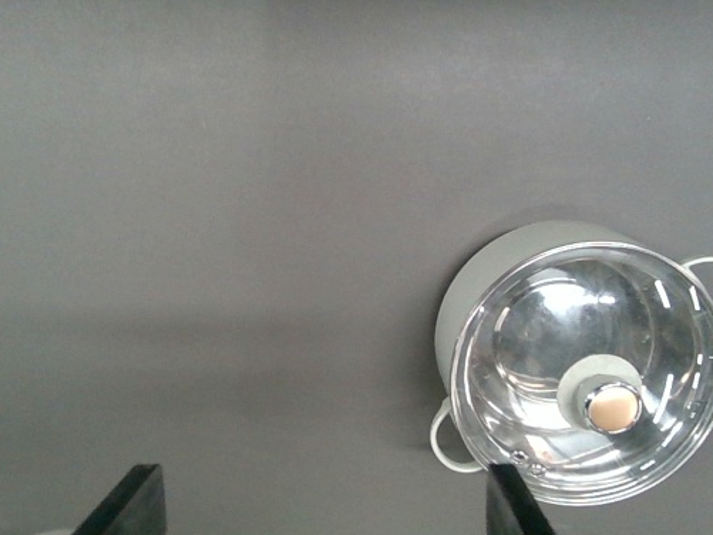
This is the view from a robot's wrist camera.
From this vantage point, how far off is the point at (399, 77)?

That's 0.558m.

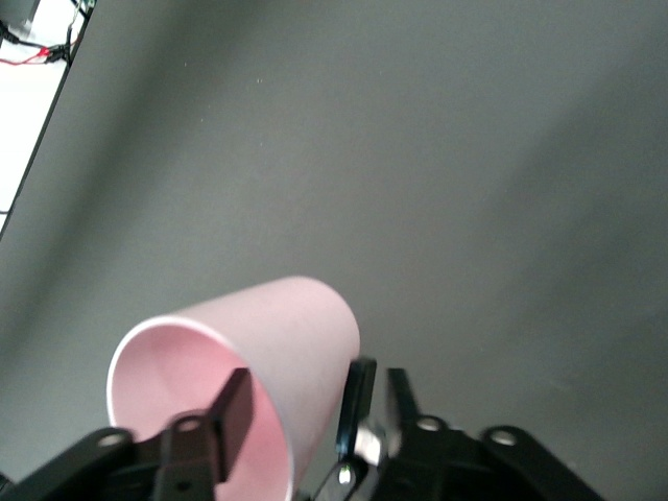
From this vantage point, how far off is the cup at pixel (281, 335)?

That's 0.155m.

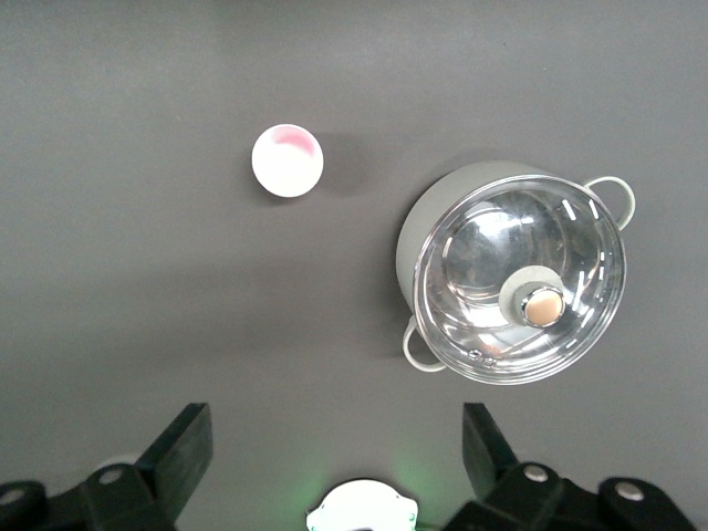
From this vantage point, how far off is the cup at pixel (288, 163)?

That's 0.532m.

